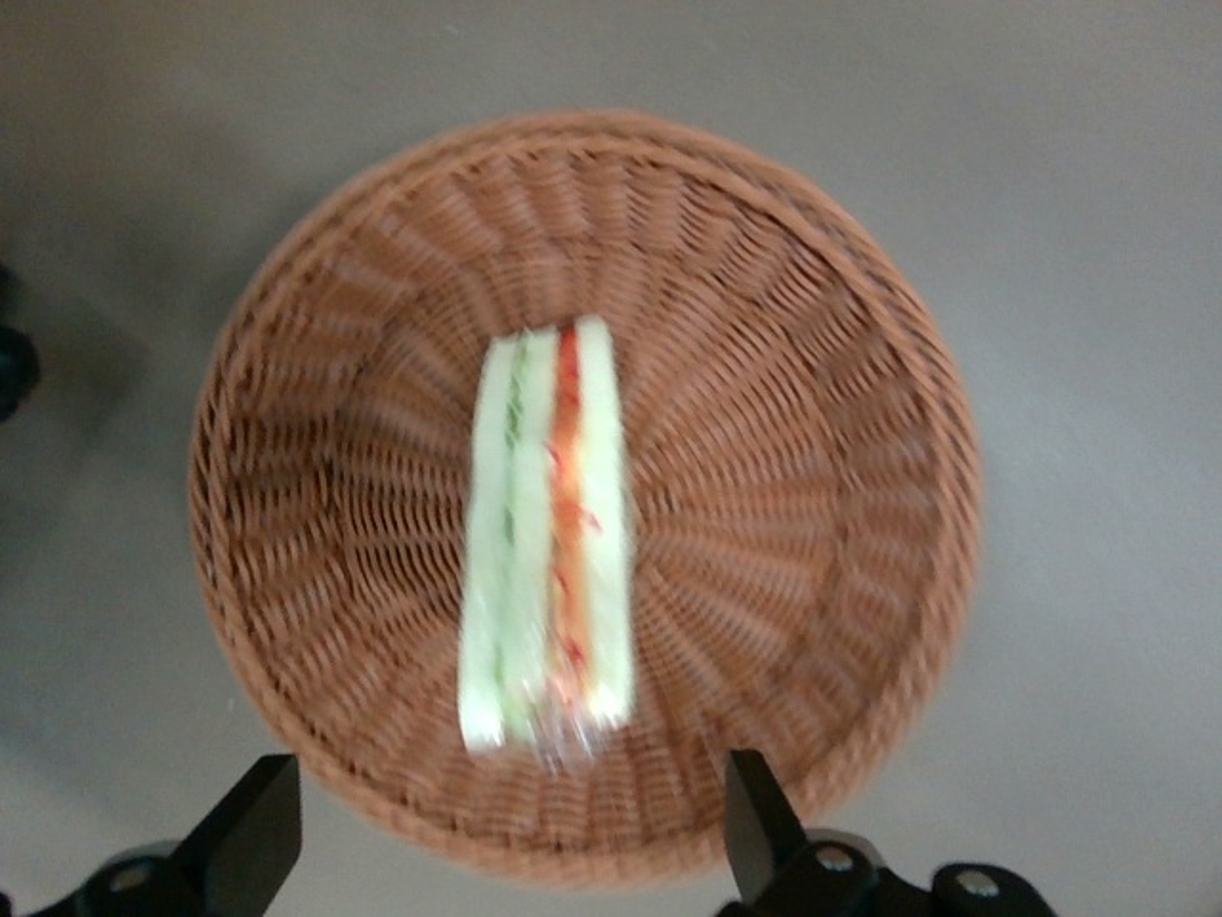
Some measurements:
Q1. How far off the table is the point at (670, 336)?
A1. ~0.6 inches

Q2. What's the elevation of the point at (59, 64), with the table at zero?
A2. ~0.0 inches

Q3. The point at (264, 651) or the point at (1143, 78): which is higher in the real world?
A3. The point at (264, 651)

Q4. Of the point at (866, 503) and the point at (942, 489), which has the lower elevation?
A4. The point at (866, 503)

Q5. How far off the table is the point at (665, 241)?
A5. ~0.9 inches

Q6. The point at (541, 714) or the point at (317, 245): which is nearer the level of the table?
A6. The point at (317, 245)

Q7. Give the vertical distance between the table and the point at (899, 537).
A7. ~1.6 inches

